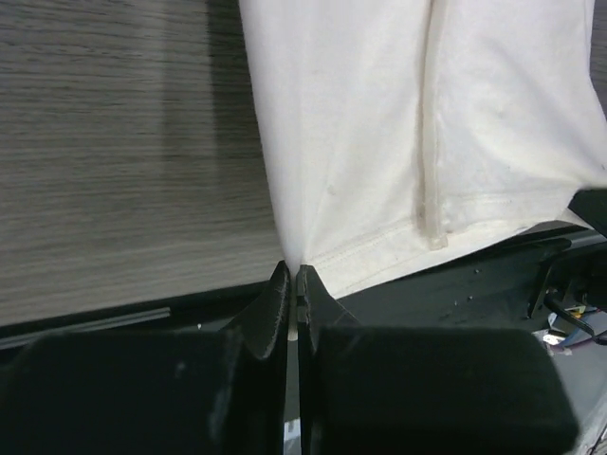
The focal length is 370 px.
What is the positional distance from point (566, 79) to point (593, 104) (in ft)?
0.13

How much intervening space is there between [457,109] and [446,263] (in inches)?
4.87

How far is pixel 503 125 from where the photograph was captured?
0.23 m

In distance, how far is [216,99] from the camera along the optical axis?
168 mm

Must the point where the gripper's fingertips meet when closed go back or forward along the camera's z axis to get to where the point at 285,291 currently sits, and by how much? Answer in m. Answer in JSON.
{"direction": "back", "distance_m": 0.033}

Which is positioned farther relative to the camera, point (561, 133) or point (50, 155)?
point (561, 133)

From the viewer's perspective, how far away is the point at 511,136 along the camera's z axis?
0.767ft

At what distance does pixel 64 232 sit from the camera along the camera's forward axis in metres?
0.16

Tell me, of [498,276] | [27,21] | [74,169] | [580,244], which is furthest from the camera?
[580,244]

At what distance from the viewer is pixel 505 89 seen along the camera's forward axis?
8.62 inches

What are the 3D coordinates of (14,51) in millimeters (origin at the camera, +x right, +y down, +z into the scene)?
(-103, -63, 131)

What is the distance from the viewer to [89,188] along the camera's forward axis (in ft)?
0.52

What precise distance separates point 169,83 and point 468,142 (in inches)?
6.72

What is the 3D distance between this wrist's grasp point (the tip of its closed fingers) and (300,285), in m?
0.02

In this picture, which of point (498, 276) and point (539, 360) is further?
point (498, 276)

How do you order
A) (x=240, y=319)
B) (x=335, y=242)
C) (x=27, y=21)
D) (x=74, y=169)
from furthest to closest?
(x=335, y=242)
(x=74, y=169)
(x=27, y=21)
(x=240, y=319)

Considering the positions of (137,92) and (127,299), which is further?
(127,299)

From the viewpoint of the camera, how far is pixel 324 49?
0.549 feet

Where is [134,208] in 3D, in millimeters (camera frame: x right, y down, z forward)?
(-78, -10, 170)

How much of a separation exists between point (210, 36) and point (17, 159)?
91 mm

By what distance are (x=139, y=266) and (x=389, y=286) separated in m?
0.17

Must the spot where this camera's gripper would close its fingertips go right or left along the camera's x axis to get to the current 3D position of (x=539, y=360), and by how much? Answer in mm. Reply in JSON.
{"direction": "right", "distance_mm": 24}

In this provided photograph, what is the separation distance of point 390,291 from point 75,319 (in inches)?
7.71

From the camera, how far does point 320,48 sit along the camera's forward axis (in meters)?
0.17

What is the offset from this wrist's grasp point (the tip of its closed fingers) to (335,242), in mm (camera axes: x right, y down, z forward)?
(21, -11, 60)

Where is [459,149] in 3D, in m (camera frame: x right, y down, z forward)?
(0.094, -0.049, 0.224)

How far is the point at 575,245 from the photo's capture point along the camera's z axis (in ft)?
1.20
